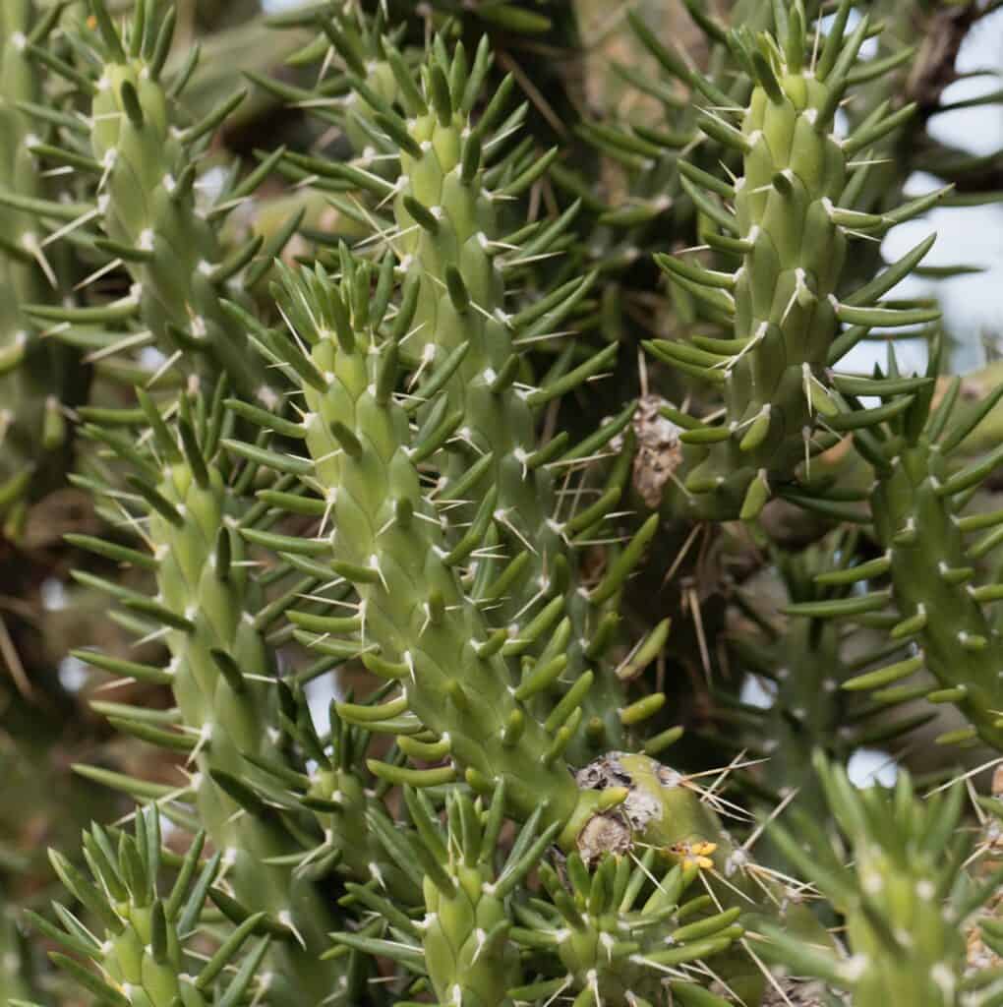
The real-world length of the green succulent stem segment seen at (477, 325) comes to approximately 0.19 m.
